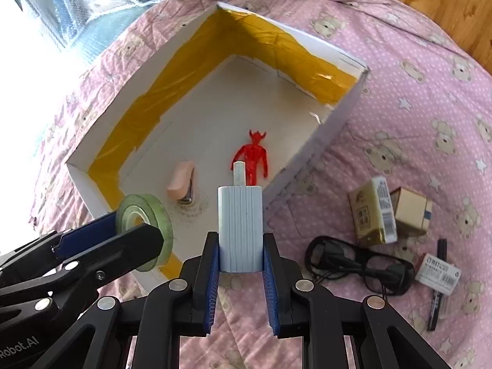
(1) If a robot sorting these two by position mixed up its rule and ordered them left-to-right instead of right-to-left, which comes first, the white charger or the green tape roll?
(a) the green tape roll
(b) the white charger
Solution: a
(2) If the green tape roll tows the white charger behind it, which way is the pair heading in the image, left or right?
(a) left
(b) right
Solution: a
